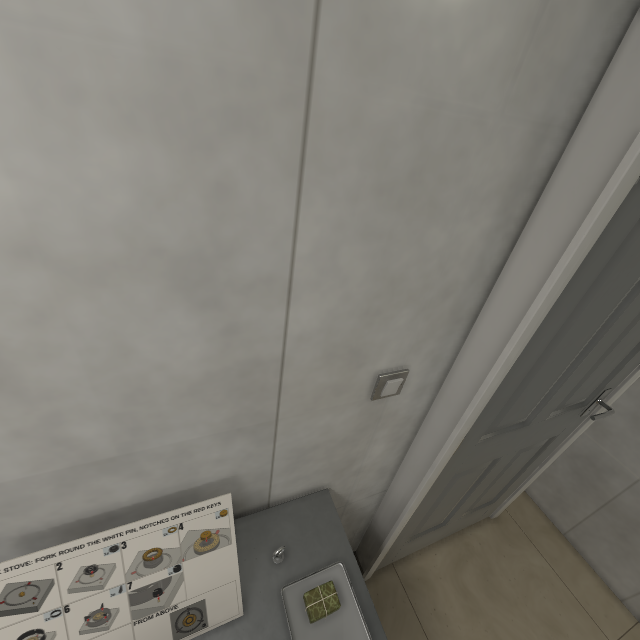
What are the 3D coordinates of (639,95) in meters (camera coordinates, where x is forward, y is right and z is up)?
(0.444, 0.460, 0.323)

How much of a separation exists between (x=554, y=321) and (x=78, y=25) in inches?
33.77

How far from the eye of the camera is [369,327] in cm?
61.8

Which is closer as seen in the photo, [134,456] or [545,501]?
[134,456]

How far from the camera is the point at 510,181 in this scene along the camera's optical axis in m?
0.535

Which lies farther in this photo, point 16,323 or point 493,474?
point 493,474

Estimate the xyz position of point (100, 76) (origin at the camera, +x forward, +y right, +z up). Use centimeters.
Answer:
(28.4, -20.2, 22.4)

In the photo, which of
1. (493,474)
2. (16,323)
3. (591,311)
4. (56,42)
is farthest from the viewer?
(493,474)

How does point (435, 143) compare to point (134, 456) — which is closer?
point (435, 143)

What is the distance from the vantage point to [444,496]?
1.176 metres

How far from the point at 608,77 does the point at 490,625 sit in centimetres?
197.7

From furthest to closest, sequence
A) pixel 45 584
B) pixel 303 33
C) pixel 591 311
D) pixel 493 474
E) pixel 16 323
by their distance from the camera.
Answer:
pixel 493 474 > pixel 591 311 > pixel 45 584 > pixel 16 323 > pixel 303 33

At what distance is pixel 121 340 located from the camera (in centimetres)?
44.0

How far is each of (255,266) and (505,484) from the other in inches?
64.14

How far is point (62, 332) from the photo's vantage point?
1.323 ft

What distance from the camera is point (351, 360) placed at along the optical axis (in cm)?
65.8

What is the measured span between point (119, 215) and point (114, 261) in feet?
0.192

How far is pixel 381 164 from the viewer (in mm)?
432

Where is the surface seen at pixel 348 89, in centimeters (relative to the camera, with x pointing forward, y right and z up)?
(36.4, 3.4, 27.2)

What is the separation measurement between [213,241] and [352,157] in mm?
216

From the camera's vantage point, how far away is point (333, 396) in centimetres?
70.9

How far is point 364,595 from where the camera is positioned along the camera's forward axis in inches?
30.19

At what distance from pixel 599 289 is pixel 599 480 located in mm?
1477
